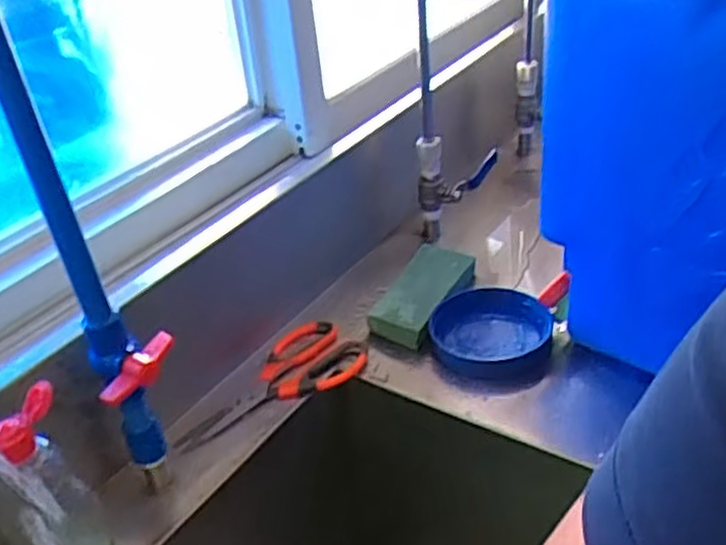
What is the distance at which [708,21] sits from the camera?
20.15 inches

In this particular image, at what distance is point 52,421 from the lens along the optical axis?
615 mm

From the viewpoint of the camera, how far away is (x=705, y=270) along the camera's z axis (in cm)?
59.1

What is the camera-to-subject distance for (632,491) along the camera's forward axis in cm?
22.1

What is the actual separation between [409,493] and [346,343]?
215 mm

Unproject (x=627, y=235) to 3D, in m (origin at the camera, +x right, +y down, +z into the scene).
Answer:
(0.211, -0.030, 0.612)

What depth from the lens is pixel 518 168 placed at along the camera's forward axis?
3.666 feet

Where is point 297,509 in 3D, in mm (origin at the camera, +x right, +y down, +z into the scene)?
(-78, 278, 898)

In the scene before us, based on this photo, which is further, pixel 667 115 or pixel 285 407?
pixel 285 407

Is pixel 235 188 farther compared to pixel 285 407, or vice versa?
pixel 235 188

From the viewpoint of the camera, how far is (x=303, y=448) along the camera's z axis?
0.86m

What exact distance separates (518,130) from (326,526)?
61.2cm

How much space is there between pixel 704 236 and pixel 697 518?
427mm

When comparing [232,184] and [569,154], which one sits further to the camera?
[232,184]

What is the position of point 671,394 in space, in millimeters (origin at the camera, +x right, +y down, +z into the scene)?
(91, 36, 225)

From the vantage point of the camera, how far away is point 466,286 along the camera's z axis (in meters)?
0.87

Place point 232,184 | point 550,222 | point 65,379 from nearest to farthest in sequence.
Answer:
point 65,379, point 550,222, point 232,184

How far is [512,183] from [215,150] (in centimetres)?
49.3

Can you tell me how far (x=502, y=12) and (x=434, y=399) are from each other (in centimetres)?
76.8

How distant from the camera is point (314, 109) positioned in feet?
2.85

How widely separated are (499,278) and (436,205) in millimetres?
190

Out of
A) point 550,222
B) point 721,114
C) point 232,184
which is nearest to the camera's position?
point 721,114

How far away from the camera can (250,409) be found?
28.89 inches
